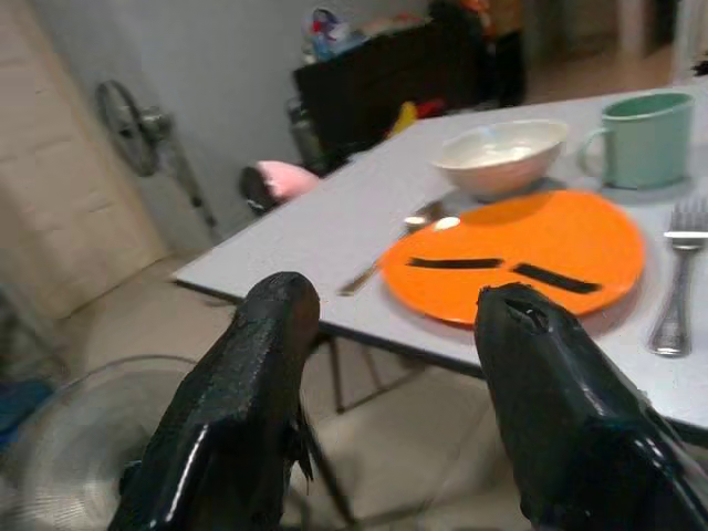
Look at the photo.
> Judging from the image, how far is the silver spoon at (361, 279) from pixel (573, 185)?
27.2 centimeters
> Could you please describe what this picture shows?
A gripper with two dark fingers is in front of a white table set with dishes and cutlery, in a room with a tiled floor and fans in the background.
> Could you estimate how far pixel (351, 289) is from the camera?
47.9 centimeters
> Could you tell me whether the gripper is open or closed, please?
The gripper is open, with a clear gap between its two fingers.
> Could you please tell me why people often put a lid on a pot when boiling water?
A lid keeps the heat in, so the water boils faster.
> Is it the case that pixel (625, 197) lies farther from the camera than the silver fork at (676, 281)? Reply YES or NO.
YES
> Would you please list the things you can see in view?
I can see an orange plate, a bowl, a green mug, a fork, a spoon, a white table, fans and two black gripper fingers.
